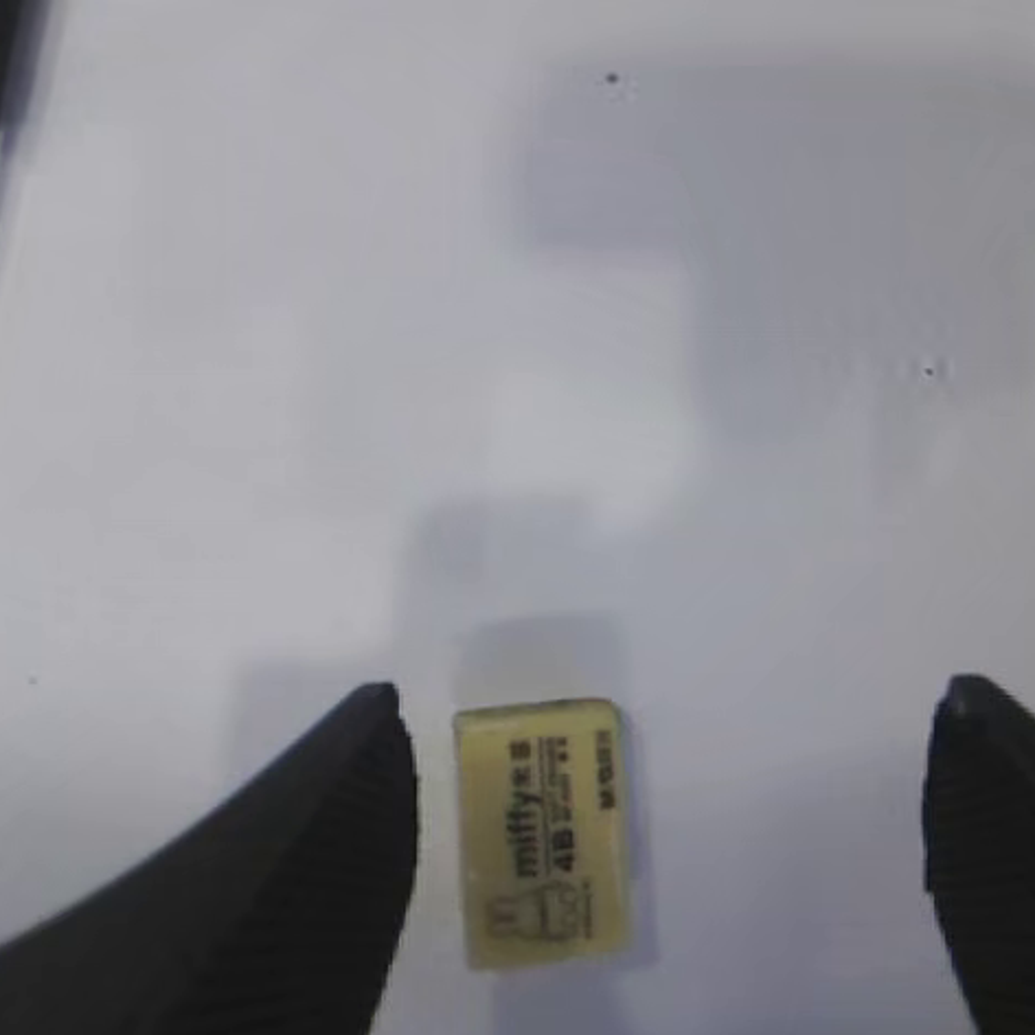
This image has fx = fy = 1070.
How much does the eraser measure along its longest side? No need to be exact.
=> 3 cm
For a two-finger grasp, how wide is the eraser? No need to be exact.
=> 2 cm
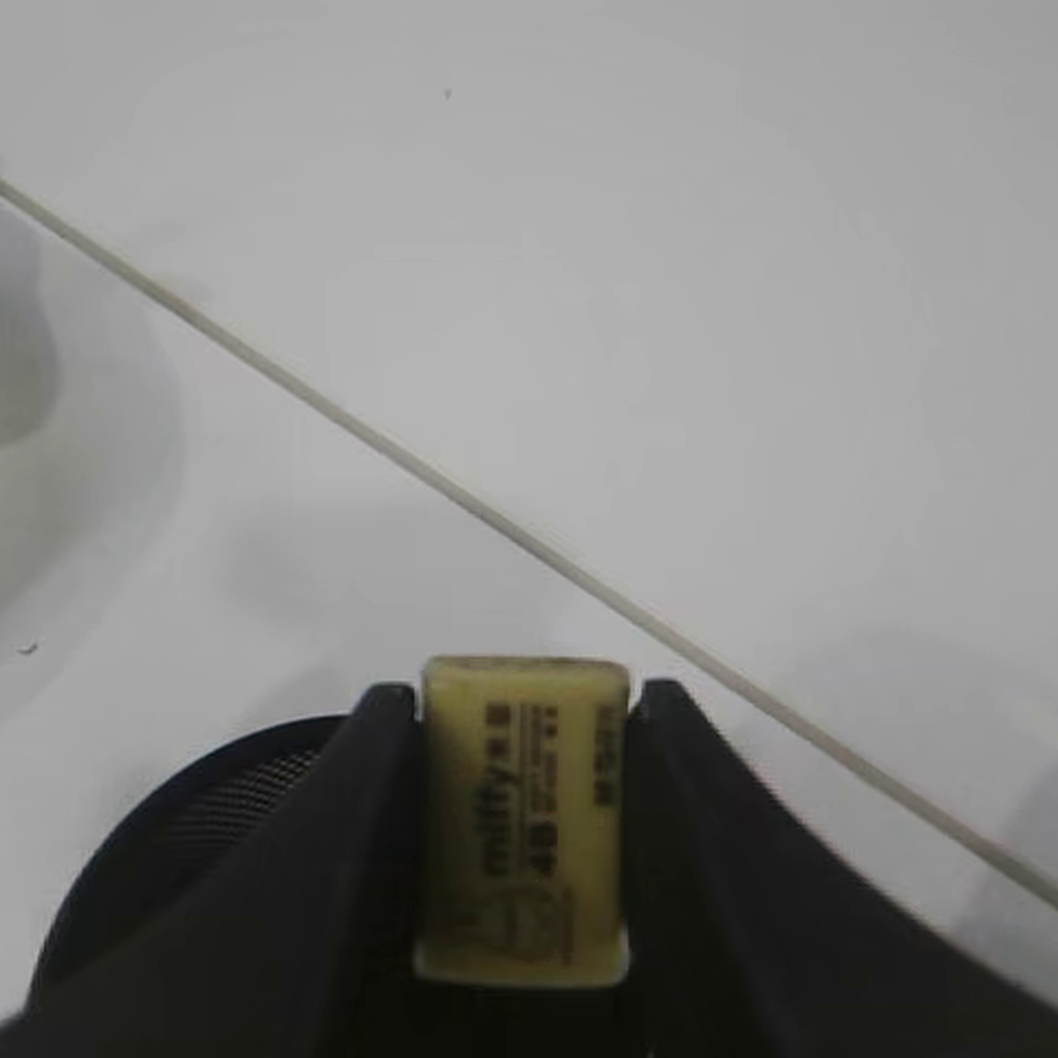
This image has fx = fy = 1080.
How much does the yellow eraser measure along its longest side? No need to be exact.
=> 3 cm
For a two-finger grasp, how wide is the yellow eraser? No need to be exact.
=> 2 cm
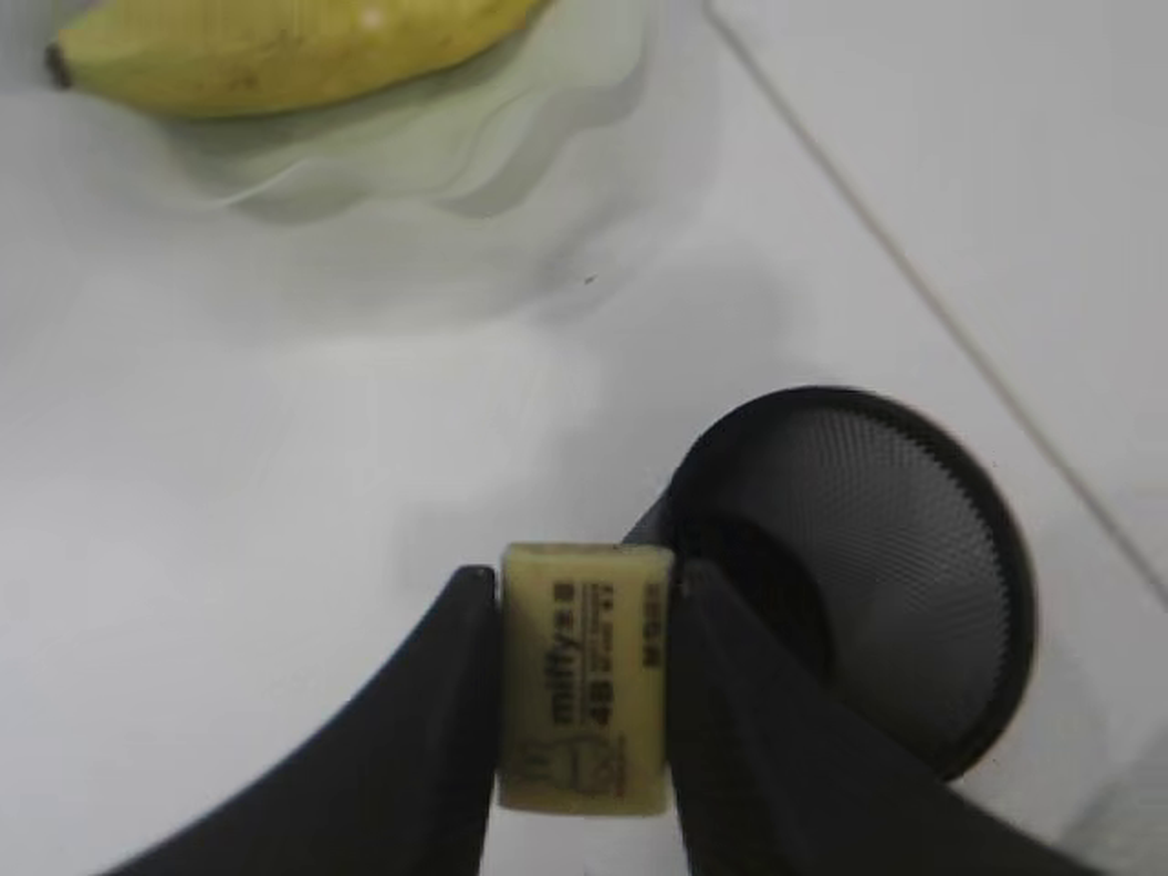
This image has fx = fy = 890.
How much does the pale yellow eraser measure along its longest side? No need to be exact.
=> 3 cm
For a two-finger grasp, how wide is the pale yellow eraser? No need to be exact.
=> 2 cm
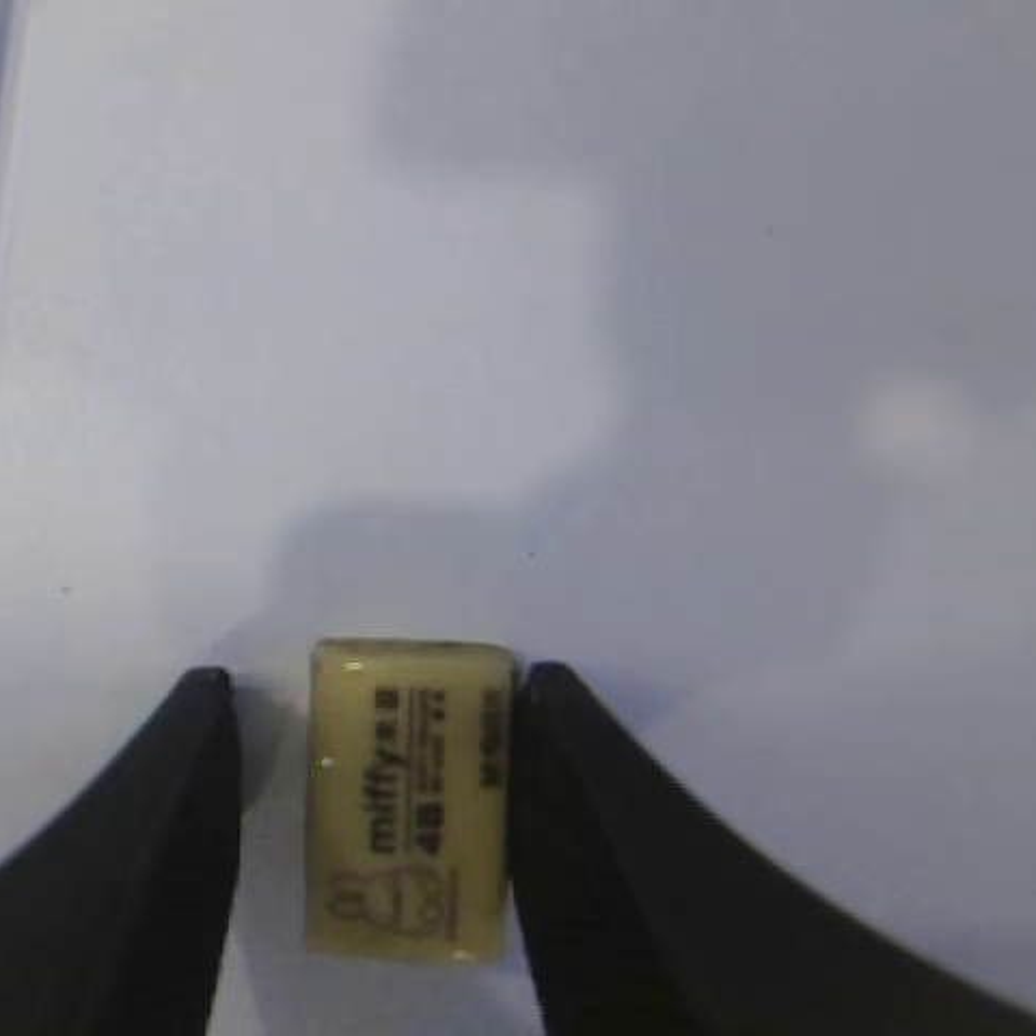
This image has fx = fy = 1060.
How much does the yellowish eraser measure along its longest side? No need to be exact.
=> 3 cm
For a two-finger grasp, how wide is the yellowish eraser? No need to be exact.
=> 2 cm
